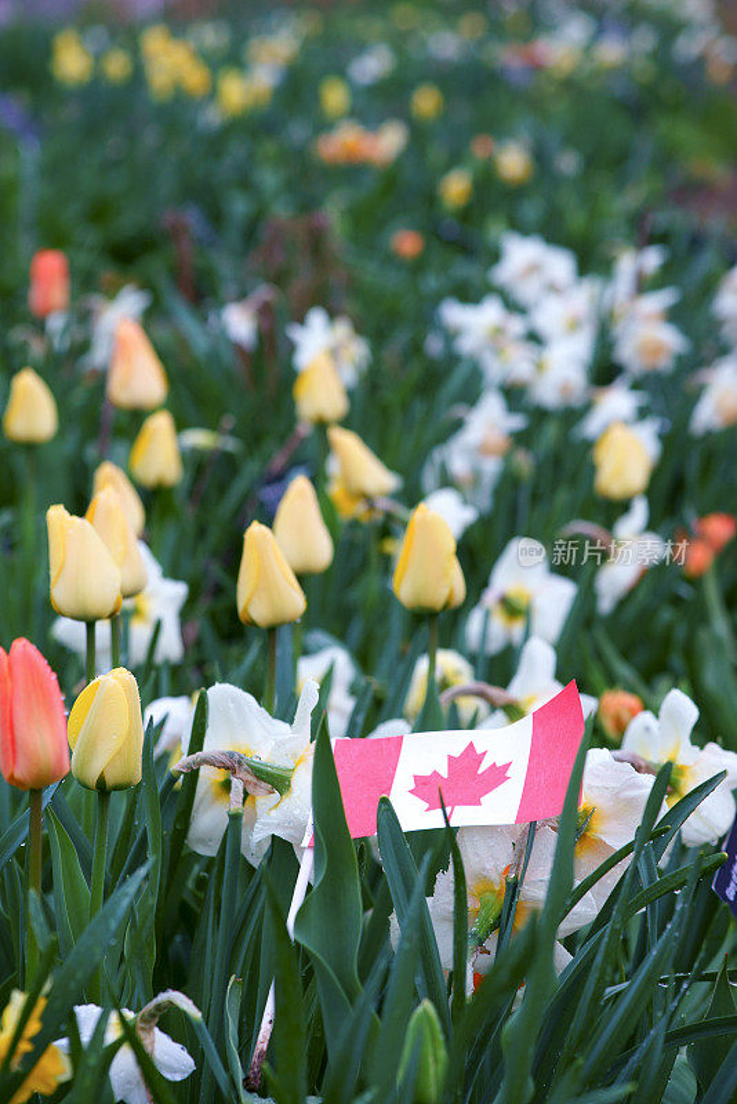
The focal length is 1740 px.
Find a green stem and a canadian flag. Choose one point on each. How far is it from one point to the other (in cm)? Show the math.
Green stem: pixel (98, 878), depth: about 84.9 cm
Canadian flag: pixel (465, 770), depth: about 83.7 cm
Offset across the image: about 18.6 cm
Depth offset = 84.9 - 83.7 = 1.2 cm
Straight-line distance = sqrt(offset across the image^2 + depth offset^2) = sqrt(18.6^2 + 1.2^2) = 18.6 cm
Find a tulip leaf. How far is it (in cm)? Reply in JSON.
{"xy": [66, 886], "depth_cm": 85.9}
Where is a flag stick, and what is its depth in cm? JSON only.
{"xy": [271, 997], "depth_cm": 76.7}
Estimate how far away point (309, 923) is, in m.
0.802
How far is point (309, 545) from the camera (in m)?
1.085
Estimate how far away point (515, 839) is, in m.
0.856
